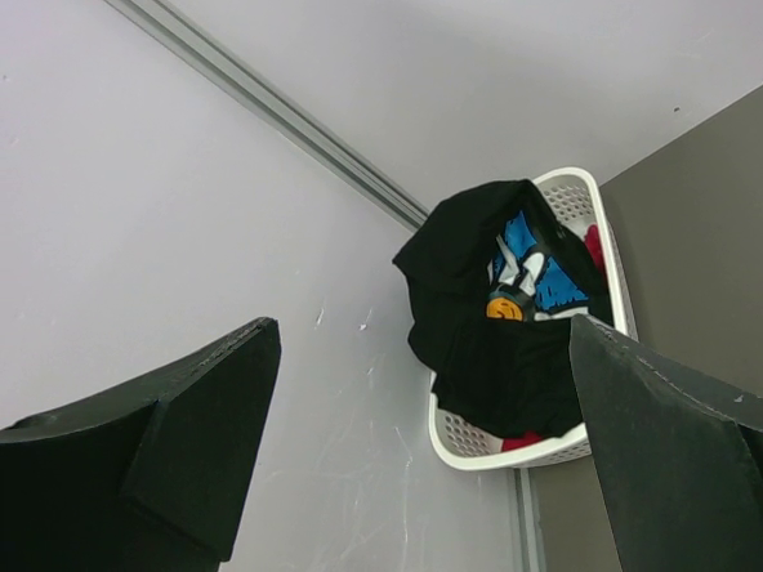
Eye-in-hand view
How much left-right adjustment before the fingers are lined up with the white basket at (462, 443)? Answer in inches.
Around 1.8 in to the right.
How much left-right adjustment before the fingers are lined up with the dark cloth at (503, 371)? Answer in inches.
Around 3.1 in to the right.
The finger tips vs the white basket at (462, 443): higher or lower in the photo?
In the photo, the finger tips appear higher than the white basket at (462, 443).
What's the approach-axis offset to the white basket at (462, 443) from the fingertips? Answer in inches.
Roughly 4.8 in.
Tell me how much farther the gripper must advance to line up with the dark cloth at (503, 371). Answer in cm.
14.9 cm in the pointing direction.
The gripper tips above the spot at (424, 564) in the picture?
Yes.
